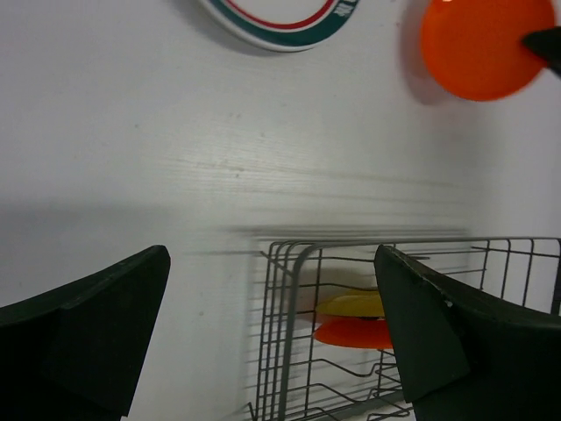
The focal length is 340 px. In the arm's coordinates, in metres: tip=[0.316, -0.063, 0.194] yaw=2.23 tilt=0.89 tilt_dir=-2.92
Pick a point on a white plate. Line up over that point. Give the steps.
White plate: pixel (277, 25)
Going straight down, the gripper lands at: (183, 211)
Gap right in the picture ≈ 0.088 m
Gap up in the picture ≈ 0.171 m
Picture right, in the arm's axes = (cos(yaw), sin(yaw)) = (cos(2.23), sin(2.23)) = (-0.612, 0.790)
Picture up, in the arm's axes = (-sin(yaw), cos(yaw)) = (-0.790, -0.612)
Move = gap right * picture right + gap up * picture up = 0.088 * (-0.612, 0.790) + 0.171 * (-0.790, -0.612) = (-0.189, -0.035) m
Goal = tip + move = (0.316, -0.063) + (-0.189, -0.035) = (0.127, -0.098) m
Distance to move = sqrt((-0.189)^2 + (-0.035)^2) = 0.192 m
Lined up before the move (within 0.02 m)? 0.192 >= 0.02, so no
